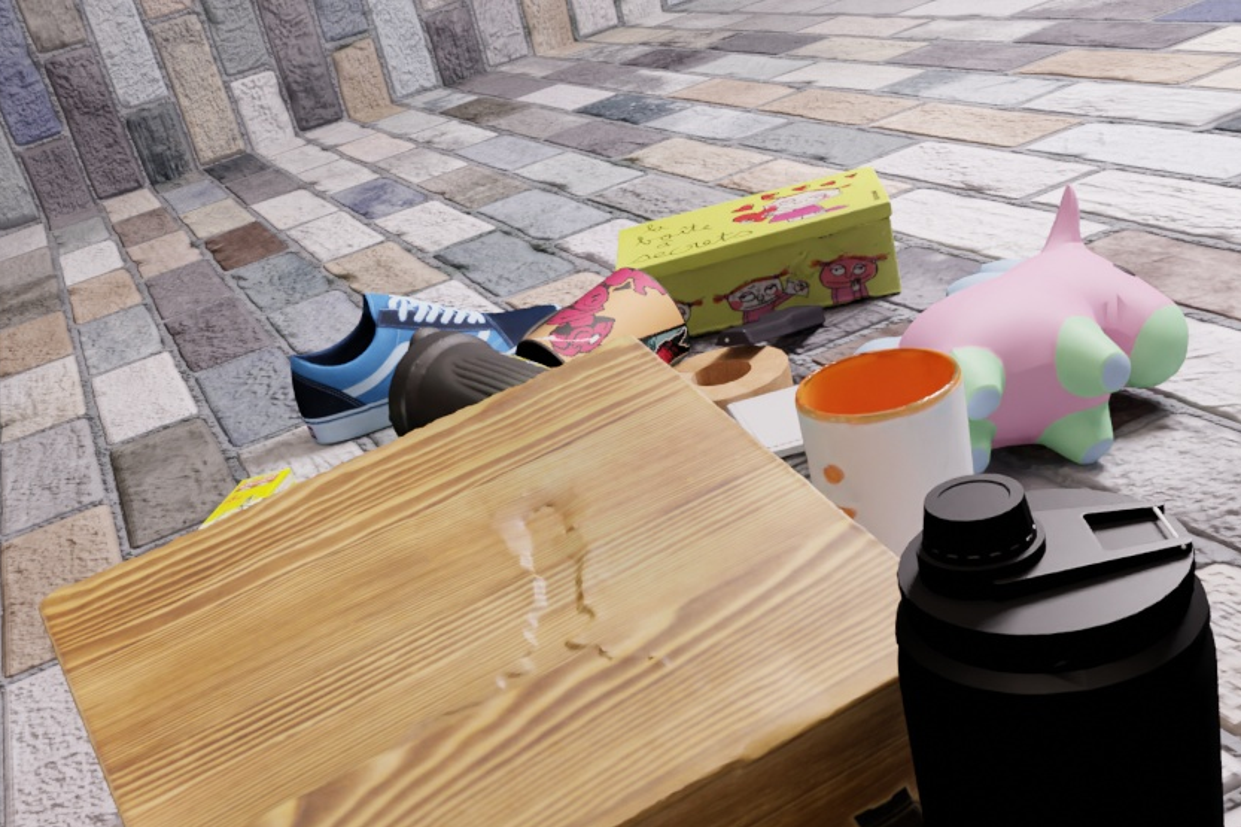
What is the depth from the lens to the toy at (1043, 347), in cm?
80.1
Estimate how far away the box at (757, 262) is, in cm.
112.1
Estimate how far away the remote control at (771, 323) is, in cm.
101.0
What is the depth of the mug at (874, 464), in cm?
70.6
